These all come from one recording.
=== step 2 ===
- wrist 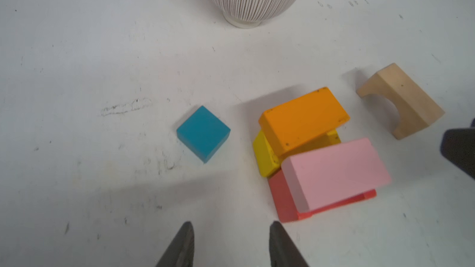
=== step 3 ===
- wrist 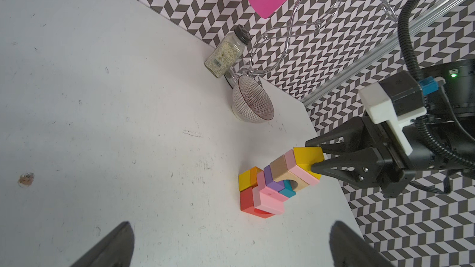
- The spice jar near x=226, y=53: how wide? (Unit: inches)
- Around 2.0 in, I'd say.
